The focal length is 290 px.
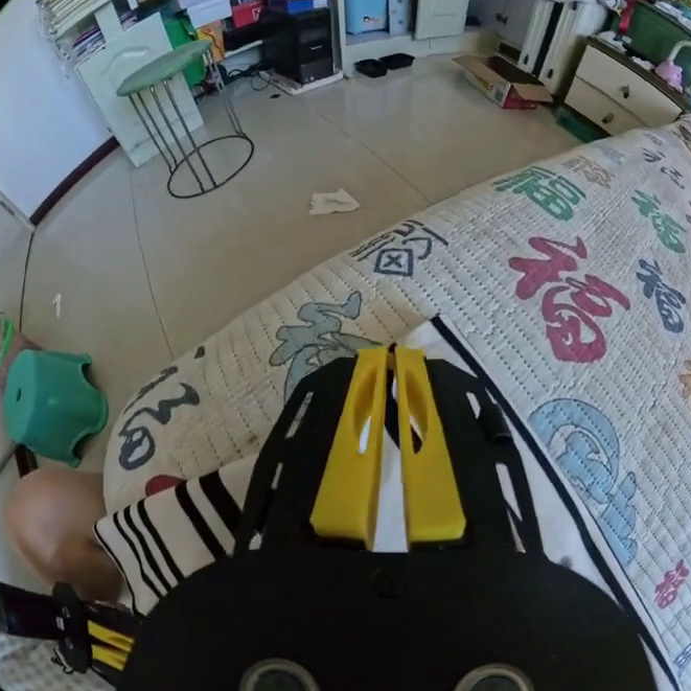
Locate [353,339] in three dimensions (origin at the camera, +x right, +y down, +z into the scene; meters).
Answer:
(0.006, -0.005, 0.223)

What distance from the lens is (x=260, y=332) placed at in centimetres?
24.3

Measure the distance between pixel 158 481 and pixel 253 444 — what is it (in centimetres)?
8.8

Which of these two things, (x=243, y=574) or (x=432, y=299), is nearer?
(x=243, y=574)

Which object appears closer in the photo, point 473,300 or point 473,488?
point 473,488

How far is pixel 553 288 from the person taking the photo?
22.6cm

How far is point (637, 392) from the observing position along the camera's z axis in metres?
0.182

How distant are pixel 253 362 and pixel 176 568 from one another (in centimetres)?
16.6

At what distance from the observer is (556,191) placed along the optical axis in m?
0.277

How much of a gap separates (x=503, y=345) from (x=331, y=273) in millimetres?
162

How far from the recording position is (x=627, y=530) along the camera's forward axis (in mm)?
140

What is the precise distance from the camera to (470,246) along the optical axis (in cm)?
24.9

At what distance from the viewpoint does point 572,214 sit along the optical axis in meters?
0.260

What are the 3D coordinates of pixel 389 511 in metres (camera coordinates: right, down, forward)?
(0.025, 0.105, 0.165)

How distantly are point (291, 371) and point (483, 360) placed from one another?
0.484 ft

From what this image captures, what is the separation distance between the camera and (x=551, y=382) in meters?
0.200

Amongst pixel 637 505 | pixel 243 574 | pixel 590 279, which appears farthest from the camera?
pixel 590 279

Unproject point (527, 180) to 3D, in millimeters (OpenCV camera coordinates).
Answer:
(223, -216, 292)

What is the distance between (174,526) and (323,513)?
0.580ft

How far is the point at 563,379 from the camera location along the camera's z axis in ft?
0.654

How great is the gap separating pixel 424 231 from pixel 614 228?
0.258m

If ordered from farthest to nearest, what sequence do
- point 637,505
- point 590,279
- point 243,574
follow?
point 590,279 → point 637,505 → point 243,574

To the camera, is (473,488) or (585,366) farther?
(585,366)
